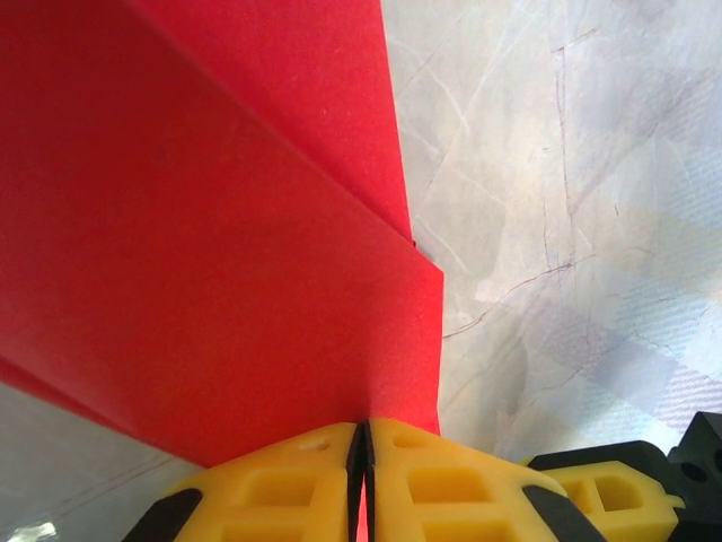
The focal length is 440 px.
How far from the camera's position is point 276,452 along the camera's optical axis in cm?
7.4

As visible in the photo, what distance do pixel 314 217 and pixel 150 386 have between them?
34 mm

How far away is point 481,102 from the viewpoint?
0.256 feet

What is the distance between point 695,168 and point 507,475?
0.473 feet

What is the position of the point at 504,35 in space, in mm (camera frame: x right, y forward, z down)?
(26, 75, -41)

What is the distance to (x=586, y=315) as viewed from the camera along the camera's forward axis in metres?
0.142

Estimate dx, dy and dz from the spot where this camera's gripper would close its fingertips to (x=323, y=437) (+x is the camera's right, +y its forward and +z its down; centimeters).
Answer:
(-0.6, -1.3, -0.6)

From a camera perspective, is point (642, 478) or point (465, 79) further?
point (642, 478)

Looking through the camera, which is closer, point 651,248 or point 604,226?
point 604,226

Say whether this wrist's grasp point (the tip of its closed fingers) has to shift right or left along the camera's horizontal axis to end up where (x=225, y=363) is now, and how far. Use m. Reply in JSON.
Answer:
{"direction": "left", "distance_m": 0.021}

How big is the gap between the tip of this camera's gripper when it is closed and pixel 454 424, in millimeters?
36

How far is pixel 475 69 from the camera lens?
7.4 centimetres

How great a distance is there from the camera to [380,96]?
6.5 cm

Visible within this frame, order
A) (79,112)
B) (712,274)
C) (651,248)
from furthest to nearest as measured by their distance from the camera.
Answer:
(712,274) → (651,248) → (79,112)

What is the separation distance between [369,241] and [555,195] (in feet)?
0.182

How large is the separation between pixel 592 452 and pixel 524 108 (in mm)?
109

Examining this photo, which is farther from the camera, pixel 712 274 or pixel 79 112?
pixel 712 274

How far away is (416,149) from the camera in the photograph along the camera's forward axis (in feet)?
0.241

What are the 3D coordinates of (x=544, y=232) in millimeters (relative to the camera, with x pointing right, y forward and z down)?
(46, 107, -10)

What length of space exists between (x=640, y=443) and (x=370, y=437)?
103 millimetres

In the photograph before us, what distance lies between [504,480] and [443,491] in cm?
1.1

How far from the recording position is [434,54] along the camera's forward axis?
0.068 m

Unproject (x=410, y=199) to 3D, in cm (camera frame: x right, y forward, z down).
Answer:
(1.0, 7.7, -1.3)

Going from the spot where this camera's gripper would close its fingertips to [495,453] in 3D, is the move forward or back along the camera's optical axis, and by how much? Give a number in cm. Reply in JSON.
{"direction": "forward", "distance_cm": 4.9}

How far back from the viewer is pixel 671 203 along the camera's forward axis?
150 mm

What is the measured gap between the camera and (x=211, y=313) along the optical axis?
64 millimetres

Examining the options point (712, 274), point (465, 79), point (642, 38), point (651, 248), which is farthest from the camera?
point (712, 274)
